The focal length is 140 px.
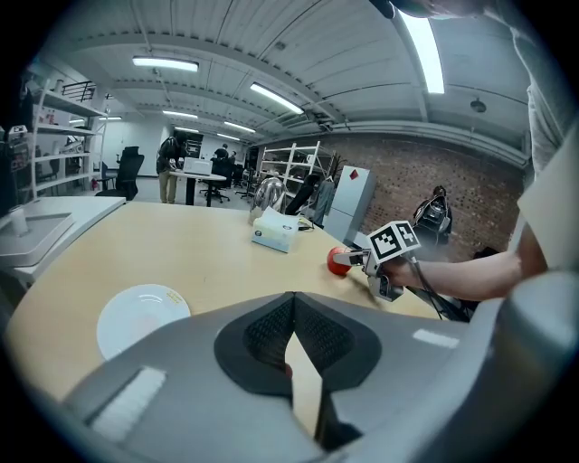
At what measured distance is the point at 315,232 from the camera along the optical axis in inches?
27.32

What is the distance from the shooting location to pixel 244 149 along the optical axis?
4.965 metres

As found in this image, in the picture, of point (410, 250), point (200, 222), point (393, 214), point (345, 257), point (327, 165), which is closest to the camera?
point (410, 250)

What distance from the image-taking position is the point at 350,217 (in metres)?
2.290

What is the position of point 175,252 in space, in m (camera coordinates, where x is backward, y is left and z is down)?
(-0.273, 0.284, 0.061)

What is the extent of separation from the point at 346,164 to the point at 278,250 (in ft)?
10.328

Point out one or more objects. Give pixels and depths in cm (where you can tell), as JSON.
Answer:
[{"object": "apple", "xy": [336, 268], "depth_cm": 37.0}, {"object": "plate", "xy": [140, 316]}]

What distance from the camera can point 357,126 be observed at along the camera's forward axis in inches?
88.83

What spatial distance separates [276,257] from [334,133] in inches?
151.71

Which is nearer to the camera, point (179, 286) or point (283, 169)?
point (179, 286)

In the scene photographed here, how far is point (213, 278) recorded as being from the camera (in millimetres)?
251

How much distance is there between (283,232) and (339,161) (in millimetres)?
3260

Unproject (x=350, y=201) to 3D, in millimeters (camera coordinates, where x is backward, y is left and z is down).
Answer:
(-2272, -1031, -473)

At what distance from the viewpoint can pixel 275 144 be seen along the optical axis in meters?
4.994

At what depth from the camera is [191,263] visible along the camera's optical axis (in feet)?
0.862

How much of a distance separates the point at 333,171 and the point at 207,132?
17.830 feet

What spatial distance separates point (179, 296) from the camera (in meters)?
0.172

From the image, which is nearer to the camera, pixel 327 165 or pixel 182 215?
pixel 182 215
